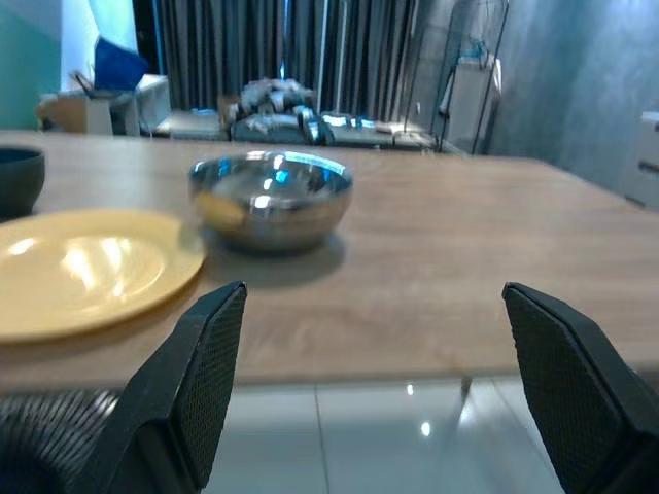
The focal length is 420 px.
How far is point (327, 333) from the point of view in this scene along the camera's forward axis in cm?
31.1

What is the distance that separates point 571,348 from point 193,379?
0.227 ft

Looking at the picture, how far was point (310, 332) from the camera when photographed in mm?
310

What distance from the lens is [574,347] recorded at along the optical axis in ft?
0.254

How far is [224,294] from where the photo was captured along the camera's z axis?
0.097 meters

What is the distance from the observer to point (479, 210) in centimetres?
60.0

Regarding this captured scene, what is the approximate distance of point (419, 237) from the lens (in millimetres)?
487

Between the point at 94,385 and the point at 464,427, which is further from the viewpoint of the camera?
the point at 464,427

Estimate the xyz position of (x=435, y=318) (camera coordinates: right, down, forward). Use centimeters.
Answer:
(8.7, 6.4, 34.1)

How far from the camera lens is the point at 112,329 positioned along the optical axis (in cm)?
28.8

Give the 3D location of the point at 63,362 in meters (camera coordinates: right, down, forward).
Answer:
(-0.165, 0.076, 0.256)

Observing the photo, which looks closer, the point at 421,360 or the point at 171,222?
the point at 421,360

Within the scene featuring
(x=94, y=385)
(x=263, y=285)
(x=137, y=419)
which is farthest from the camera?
(x=263, y=285)

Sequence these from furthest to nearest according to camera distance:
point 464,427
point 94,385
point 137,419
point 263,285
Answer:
point 464,427 → point 263,285 → point 94,385 → point 137,419

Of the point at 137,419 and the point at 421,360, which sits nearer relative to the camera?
the point at 137,419

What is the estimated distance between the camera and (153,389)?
0.068m

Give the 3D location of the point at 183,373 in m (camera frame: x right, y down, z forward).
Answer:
(-0.025, 0.023, 0.071)

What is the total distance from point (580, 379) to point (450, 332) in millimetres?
260

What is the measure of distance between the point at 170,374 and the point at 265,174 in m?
0.418

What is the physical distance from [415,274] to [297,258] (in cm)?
11.7

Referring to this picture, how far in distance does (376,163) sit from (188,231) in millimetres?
483

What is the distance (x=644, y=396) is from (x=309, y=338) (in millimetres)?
250

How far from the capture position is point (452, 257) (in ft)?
1.468
